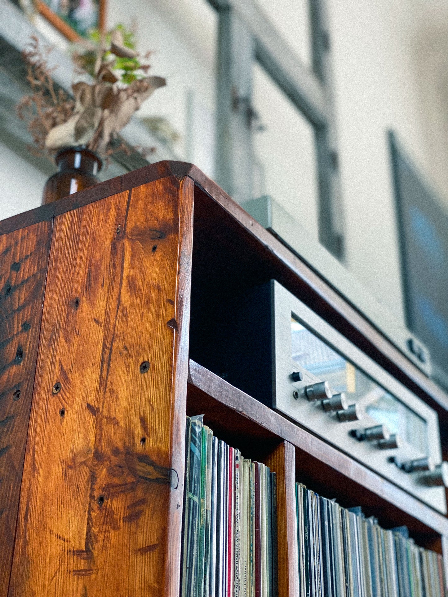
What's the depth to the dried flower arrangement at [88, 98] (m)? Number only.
1.76
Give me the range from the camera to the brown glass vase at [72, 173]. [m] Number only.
1.70
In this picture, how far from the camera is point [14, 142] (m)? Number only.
1.91
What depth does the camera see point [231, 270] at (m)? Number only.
1.65
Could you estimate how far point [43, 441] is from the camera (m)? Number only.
1.37
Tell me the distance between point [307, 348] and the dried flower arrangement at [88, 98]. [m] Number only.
0.53
